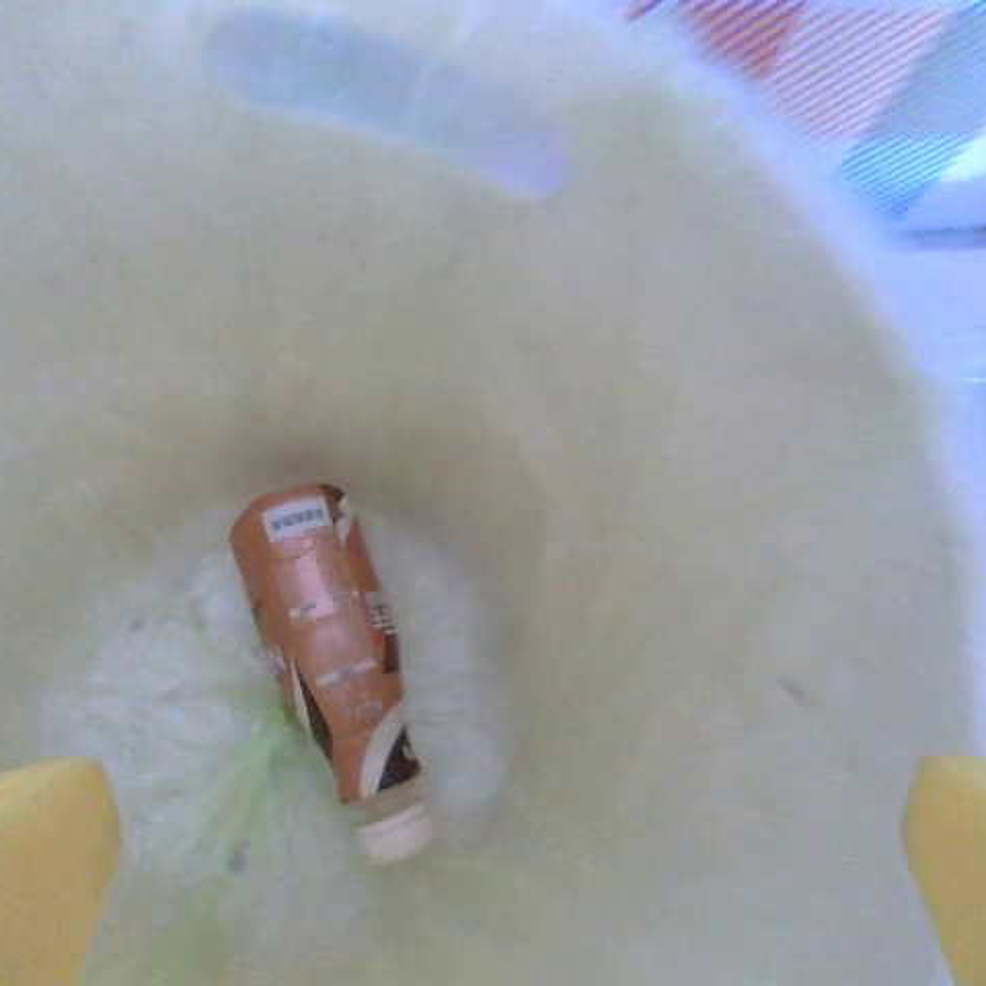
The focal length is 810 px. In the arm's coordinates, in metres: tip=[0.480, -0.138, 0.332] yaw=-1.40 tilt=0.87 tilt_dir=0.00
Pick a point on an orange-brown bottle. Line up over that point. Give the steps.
Orange-brown bottle: at (356, 719)
Where the gripper would land: (380, 827)
Gap right in the picture ≈ -0.013 m
Gap up in the picture ≈ 0.041 m
Picture right, in the arm's axes = (cos(yaw), sin(yaw)) = (cos(-1.40), sin(-1.40)) = (0.170, -0.985)
Picture up, in the arm's axes = (-sin(yaw), cos(yaw)) = (0.985, 0.170)
Move = gap right × picture right + gap up × picture up = -0.013 × (0.170, -0.985) + 0.041 × (0.985, 0.170) = (0.038, 0.020) m
Target = tip + move = (0.480, -0.138) + (0.038, 0.020) = (0.518, -0.118) m
Distance to move = √(0.038² + 0.020²) = 0.043 m
Already lined up (within 0.02 m)? 0.043 ≥ 0.02, so no
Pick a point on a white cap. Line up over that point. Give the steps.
White cap: at (397, 837)
Where the gripper would land: (380, 827)
Gap right in the picture ≈ 0.008 m
Gap up in the picture ≈ -0.003 m
Picture right, in the arm's axes = (cos(yaw), sin(yaw)) = (cos(-1.40), sin(-1.40)) = (0.170, -0.985)
Picture up, in the arm's axes = (-sin(yaw), cos(yaw)) = (0.985, 0.170)
Move = gap right × picture right + gap up × picture up = 0.008 × (0.170, -0.985) + (-0.003) × (0.985, 0.170) = (-0.002, -0.008) m
Target = tip + move = (0.480, -0.138) + (-0.002, -0.008) = (0.478, -0.146) m
Distance to move = √((-0.002)² + (-0.008)²) = 0.008 m
Already lined up (within 0.02 m)? 0.008 < 0.02, so yes
